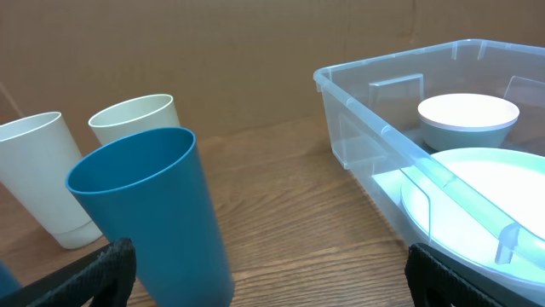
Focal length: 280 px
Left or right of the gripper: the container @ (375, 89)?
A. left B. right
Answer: B
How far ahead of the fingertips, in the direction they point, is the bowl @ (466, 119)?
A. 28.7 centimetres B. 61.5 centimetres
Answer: A
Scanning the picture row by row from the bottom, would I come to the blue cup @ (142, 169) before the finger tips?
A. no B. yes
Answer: A
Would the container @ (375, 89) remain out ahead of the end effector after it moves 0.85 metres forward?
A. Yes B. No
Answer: B
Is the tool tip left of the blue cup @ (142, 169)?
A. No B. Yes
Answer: A
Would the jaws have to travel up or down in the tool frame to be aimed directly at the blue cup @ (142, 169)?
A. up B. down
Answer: B
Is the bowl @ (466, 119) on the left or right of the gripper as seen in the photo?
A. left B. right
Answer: B
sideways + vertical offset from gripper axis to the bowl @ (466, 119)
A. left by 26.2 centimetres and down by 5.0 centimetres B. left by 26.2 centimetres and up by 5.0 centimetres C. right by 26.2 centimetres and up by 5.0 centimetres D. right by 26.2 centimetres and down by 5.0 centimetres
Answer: D
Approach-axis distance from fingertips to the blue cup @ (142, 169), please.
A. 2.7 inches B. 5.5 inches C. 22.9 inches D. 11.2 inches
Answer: B
